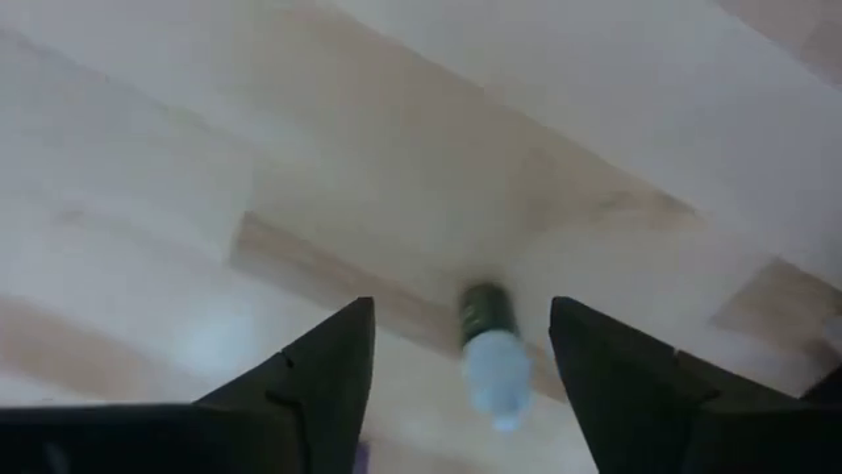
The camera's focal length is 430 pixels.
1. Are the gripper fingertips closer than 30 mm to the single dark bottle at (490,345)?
Yep.
